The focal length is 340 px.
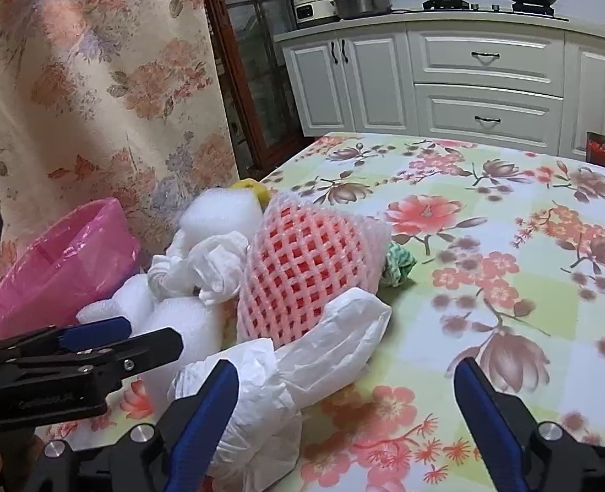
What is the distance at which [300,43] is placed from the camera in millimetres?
1681

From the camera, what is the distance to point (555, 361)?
0.162 metres

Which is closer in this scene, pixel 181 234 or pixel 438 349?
pixel 438 349

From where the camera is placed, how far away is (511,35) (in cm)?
104.7

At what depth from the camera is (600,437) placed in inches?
4.41

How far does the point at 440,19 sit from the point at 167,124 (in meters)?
1.295

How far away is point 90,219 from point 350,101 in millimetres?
1620

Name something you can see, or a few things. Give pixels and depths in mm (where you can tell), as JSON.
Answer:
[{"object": "floral tablecloth", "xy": [596, 301], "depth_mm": 181}, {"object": "net", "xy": [304, 279]}, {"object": "floral curtain", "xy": [45, 80]}, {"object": "small green wad", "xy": [399, 268], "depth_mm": 242}, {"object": "bin", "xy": [67, 268], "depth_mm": 291}, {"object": "white plastic bag", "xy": [293, 372], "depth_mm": 147}]

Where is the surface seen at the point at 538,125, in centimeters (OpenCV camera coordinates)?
(104.9, -58.7, 120.9)

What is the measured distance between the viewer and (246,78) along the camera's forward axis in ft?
6.365

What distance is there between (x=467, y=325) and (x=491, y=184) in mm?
201

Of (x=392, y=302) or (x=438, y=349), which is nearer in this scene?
(x=438, y=349)

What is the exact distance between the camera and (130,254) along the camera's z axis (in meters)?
0.398

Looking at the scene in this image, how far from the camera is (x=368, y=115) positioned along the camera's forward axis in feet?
5.758

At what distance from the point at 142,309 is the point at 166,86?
486mm

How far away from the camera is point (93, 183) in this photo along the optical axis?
490 mm

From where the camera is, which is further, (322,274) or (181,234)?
(181,234)

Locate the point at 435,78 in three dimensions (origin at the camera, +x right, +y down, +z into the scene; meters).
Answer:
(0.603, -0.820, 1.399)
